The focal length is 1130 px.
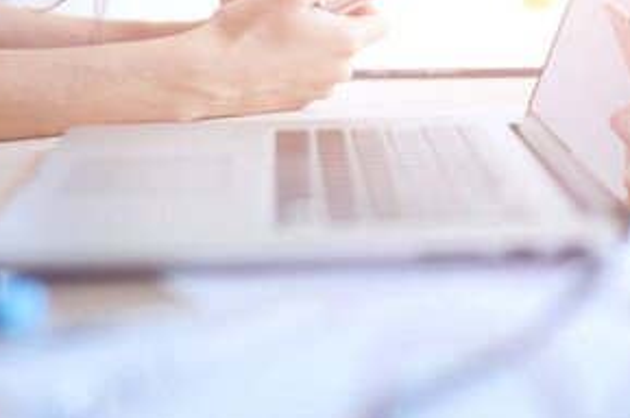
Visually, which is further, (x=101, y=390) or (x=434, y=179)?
(x=434, y=179)

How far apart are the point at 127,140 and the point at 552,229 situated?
33 cm

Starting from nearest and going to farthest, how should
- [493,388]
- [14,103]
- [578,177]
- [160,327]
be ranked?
[493,388], [160,327], [578,177], [14,103]

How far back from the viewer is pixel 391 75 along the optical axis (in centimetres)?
102

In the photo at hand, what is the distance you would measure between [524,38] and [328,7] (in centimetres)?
31

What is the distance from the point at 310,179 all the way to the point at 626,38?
185mm

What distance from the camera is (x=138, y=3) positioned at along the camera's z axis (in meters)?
1.73

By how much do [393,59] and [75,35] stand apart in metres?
0.31

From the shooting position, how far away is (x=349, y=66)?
83cm

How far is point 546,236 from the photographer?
43 cm

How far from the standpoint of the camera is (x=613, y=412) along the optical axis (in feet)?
1.01

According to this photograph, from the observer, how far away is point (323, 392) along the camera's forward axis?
0.34 meters

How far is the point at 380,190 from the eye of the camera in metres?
0.52

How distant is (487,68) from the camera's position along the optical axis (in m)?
1.00

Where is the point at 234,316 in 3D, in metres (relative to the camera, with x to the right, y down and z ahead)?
(-0.03, 0.04, 0.39)

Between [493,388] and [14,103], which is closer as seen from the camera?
[493,388]

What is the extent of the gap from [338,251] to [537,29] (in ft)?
2.70

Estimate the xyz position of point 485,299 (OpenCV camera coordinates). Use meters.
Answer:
(0.06, 0.03, 0.40)

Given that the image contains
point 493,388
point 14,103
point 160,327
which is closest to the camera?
point 493,388

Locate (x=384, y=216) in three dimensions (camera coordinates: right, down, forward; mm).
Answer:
(29, 3, 469)

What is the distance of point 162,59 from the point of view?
774mm

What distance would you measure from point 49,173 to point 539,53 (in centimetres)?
58

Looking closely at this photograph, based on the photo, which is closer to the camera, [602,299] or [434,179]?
[602,299]
